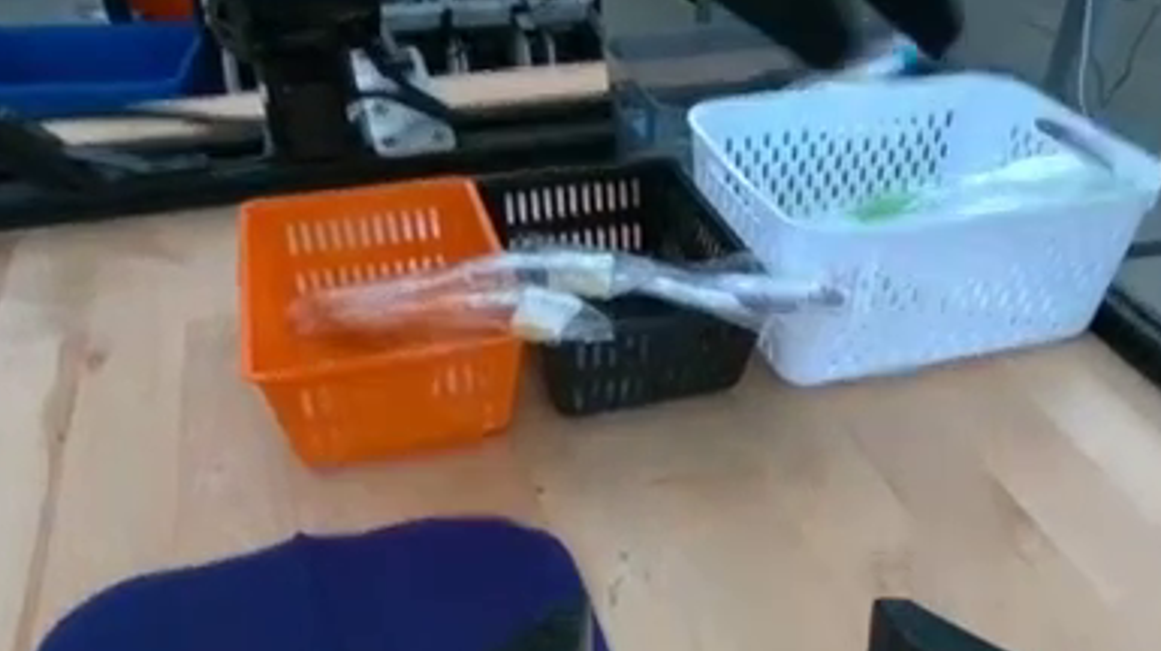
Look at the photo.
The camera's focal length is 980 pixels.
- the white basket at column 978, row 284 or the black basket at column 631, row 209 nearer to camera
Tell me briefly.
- I'd say the white basket.
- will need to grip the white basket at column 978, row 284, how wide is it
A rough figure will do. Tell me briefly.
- About 0.19 metres, judging by the image.
